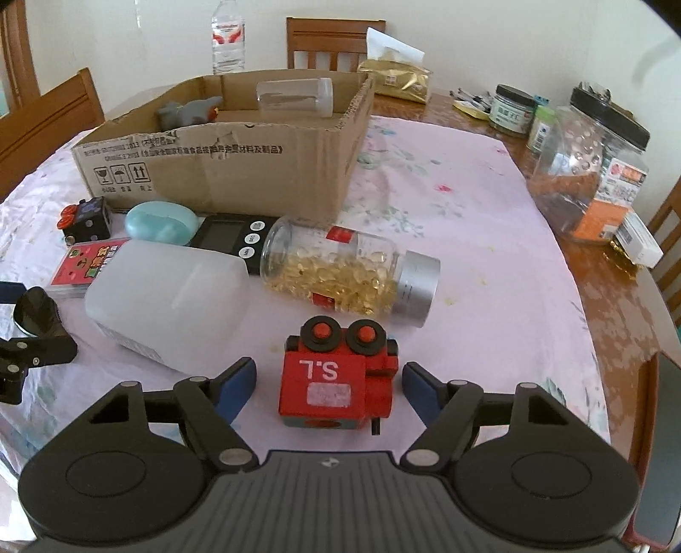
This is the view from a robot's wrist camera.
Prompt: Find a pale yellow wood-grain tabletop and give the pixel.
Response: This image doesn't seem to have a pale yellow wood-grain tabletop in it.

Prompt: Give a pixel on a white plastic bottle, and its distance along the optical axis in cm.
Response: (170, 297), 13.4cm

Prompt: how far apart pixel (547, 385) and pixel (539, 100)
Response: The distance of pixel (547, 385) from pixel (539, 100) is about 50.5cm.

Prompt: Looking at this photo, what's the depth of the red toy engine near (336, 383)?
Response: Along the camera's viewing axis, the red toy engine near (336, 383) is 11.8cm out.

